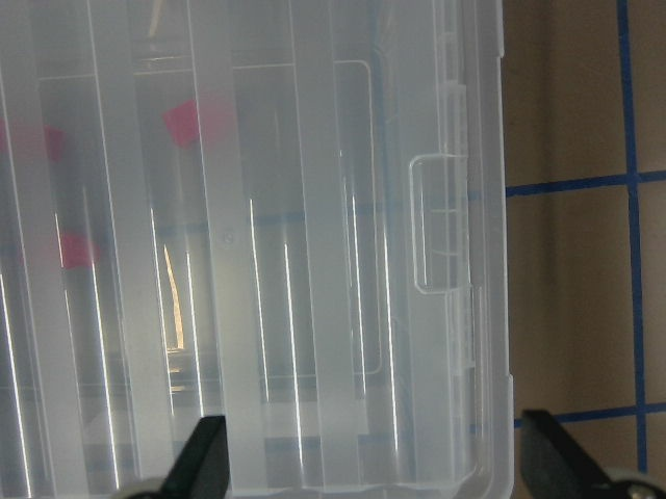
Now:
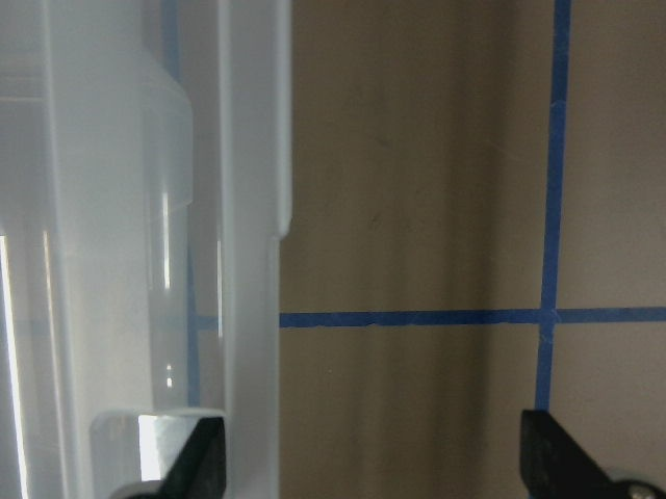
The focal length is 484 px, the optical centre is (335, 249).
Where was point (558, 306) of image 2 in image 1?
[638, 170]
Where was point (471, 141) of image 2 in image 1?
[570, 65]
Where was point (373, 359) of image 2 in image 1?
[517, 220]
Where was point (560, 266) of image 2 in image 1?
[637, 143]
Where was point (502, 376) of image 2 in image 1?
[606, 224]
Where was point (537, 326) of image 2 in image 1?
[626, 187]
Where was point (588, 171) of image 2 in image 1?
[648, 77]
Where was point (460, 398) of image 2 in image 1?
[579, 242]
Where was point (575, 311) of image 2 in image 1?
[651, 173]
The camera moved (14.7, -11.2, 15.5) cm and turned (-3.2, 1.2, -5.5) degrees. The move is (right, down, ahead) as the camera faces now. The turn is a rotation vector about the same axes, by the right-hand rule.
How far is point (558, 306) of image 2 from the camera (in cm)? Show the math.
Same point in image 1: (638, 170)
Lens distortion: small
With the camera's turn undone = (638, 170) rotated by (3.2, -1.2, 5.5) degrees = (634, 172)
Disparity in y = 172 - 306 = -134 px
Pixels from centre = 172 - 249 = -77 px
Depth = (focal length × move down - pixels from centre × move ahead) / disparity = (484 × (-11.2) - (-77) × 15.5) / (-134) = (-5420.8 - (-1193.5)) / (-134) = -4227.3 / (-134) = 31.5 cm
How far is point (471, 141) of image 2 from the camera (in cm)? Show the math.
Same point in image 1: (570, 65)
Lens distortion: small
With the camera's turn undone = (570, 65) rotated by (3.2, -1.2, 5.5) degrees = (581, 59)
Disparity in x = 581 - 471 = 110 px
Pixels from centre = 581 - 335 = 246 px
Depth = (focal length × move right - pixels from centre × move ahead) / disparity = (484 × 14.7 - 246 × 15.5) / 110 = (7114.8 - 3813) / 110 = 3301.8 / 110 = 30.0 cm
